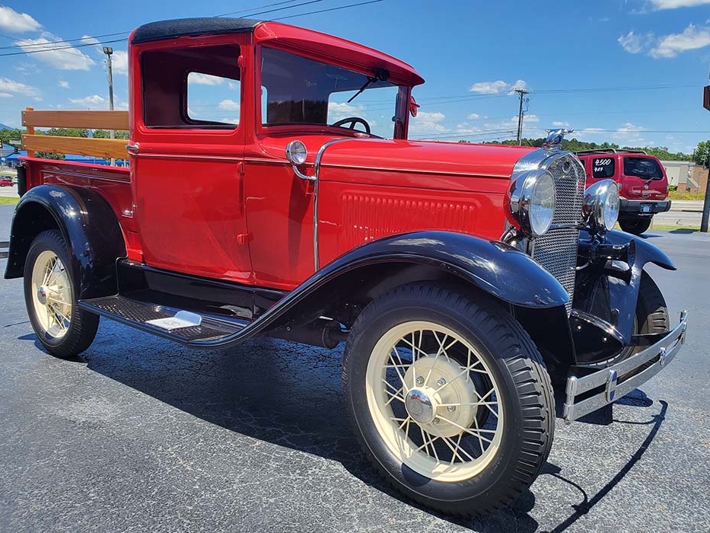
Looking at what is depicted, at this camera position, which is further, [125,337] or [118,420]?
[125,337]

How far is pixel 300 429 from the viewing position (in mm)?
2851

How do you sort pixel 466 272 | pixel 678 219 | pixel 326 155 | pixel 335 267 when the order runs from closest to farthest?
pixel 466 272 < pixel 335 267 < pixel 326 155 < pixel 678 219

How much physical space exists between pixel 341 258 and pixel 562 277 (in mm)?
1207

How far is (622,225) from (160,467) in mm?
13565

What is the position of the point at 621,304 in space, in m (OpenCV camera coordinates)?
(1.43, 0.20, 2.93)

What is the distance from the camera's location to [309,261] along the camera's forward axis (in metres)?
2.99

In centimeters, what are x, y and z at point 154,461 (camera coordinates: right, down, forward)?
(-90, 88, 250)

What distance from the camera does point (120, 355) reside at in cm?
399

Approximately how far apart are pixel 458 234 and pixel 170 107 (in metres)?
2.31

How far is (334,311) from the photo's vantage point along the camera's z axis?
9.37 feet

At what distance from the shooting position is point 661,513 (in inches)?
84.1

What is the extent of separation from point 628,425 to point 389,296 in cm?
168

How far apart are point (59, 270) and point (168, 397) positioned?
1.39 metres

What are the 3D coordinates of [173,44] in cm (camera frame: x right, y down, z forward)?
(-105, -129, 322)

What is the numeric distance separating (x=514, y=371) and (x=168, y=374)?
249cm

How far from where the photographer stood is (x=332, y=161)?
2.83 m

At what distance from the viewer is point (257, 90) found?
9.72 ft

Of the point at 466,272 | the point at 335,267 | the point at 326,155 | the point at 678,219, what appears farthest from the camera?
the point at 678,219

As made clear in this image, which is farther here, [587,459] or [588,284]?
[588,284]

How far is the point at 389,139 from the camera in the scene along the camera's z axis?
355cm

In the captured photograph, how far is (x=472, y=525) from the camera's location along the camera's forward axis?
6.75 feet
